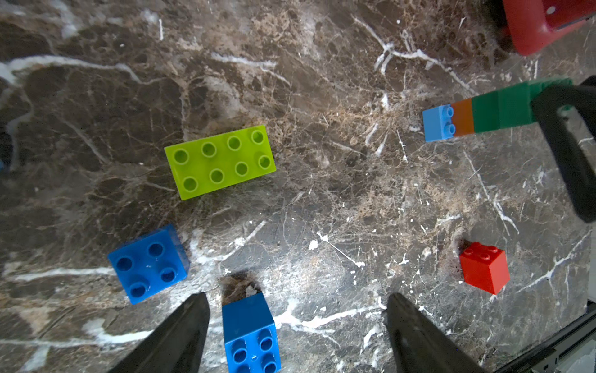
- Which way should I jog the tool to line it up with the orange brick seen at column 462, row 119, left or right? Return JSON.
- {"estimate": "right"}
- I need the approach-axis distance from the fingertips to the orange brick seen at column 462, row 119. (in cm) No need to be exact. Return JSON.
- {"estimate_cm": 15}
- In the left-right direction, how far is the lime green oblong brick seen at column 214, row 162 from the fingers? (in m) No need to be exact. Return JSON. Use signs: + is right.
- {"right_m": -0.05}
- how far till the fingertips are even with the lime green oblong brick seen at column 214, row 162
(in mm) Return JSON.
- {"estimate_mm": 65}
